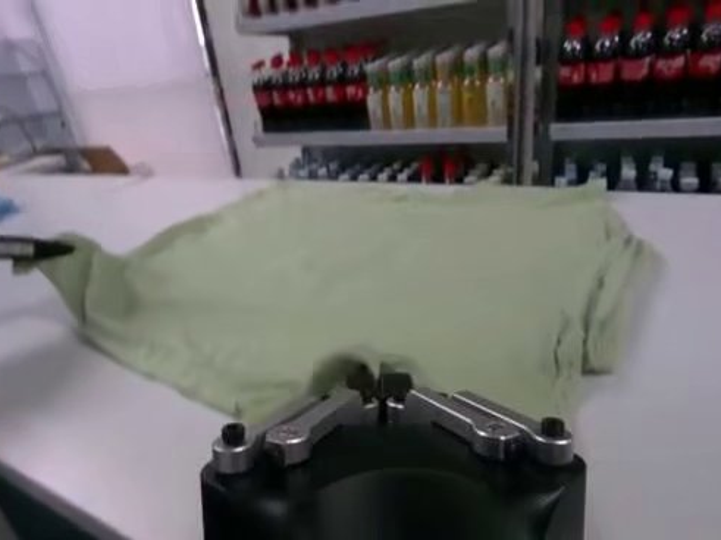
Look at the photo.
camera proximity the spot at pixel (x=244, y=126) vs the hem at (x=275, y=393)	hem at (x=275, y=393)
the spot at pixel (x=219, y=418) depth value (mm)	341
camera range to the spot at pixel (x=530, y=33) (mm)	1118
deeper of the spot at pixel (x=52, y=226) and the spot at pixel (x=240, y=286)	spot at pixel (x=52, y=226)
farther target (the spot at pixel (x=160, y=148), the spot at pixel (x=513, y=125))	spot at pixel (x=160, y=148)
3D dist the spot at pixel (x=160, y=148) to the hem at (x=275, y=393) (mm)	2784
